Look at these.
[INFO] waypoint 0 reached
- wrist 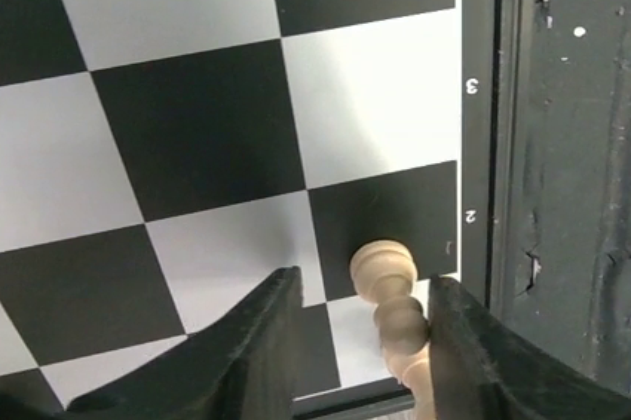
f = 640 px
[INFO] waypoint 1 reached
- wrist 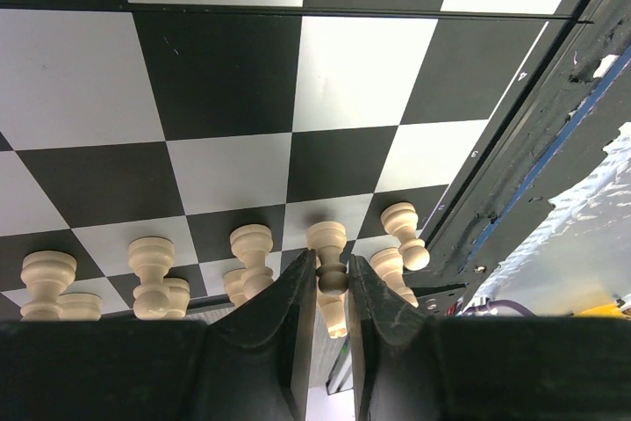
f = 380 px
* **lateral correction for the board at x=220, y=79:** left
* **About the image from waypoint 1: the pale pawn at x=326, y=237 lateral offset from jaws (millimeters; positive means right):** -1
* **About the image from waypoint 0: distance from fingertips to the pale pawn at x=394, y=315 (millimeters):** 13
